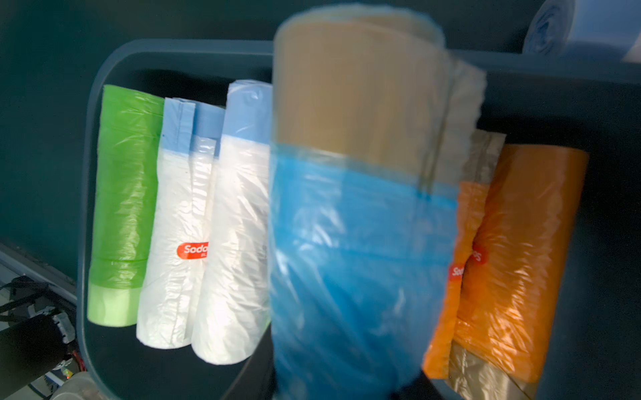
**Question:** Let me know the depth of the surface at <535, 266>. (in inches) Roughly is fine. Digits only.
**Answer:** 5

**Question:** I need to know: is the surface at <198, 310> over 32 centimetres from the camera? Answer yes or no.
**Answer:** No

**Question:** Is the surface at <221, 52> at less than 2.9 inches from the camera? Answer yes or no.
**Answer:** No

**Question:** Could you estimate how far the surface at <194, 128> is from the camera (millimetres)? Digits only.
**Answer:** 129

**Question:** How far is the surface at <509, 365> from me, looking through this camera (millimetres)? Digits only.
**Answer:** 125

